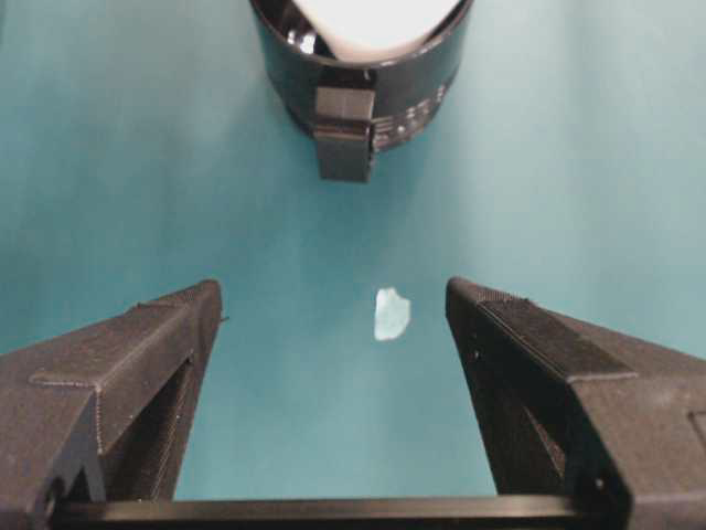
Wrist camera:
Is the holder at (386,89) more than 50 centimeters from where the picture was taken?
No.
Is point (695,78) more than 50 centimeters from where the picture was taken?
No.
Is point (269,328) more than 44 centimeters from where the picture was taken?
No.
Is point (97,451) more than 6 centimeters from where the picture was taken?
Yes.
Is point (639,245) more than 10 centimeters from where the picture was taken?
Yes.
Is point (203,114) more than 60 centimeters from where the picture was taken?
No.
